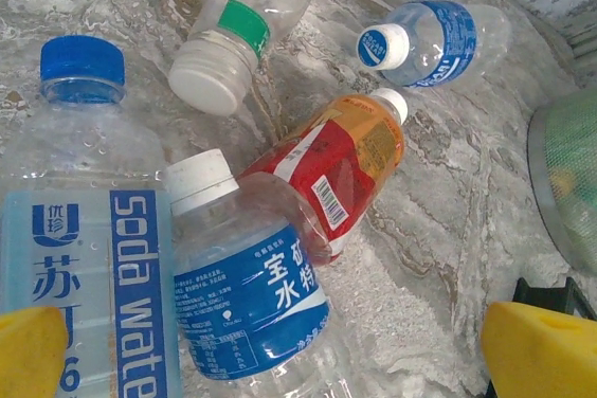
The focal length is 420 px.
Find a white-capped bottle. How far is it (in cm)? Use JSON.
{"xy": [428, 43], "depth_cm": 28.6}
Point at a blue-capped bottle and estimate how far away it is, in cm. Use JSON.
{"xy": [85, 216], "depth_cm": 13.4}
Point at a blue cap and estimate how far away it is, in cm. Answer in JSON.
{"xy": [68, 55], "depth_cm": 15.7}
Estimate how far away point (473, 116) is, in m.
0.406
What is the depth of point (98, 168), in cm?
14.1
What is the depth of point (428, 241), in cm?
32.2
